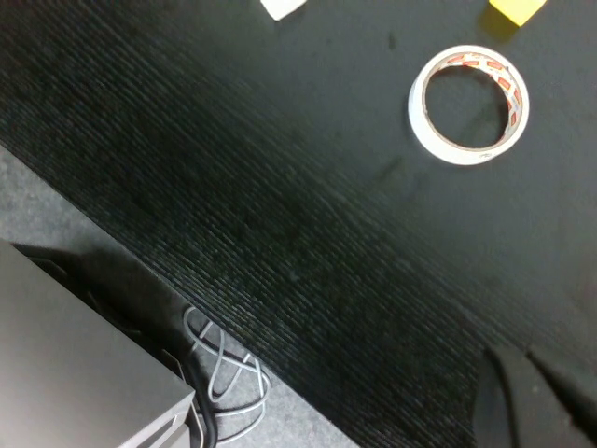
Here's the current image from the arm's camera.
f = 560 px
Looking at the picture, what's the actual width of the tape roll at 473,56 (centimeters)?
~9.8 cm
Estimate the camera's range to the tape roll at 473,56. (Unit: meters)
~0.465 m
